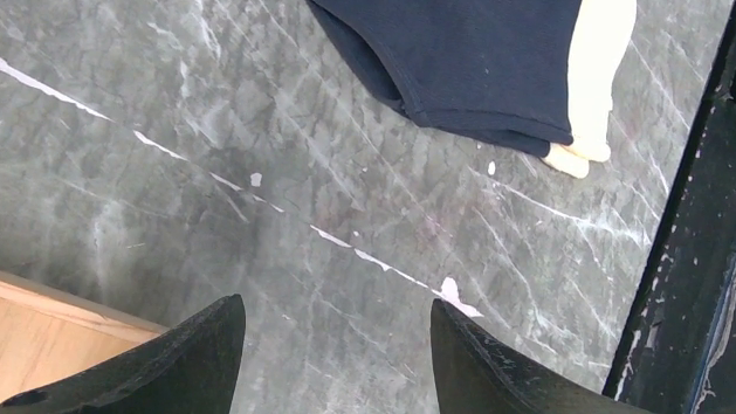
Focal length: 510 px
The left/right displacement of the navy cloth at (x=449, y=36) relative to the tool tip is 2.3 inches right.
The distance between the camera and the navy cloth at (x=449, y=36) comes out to 11.6 inches.
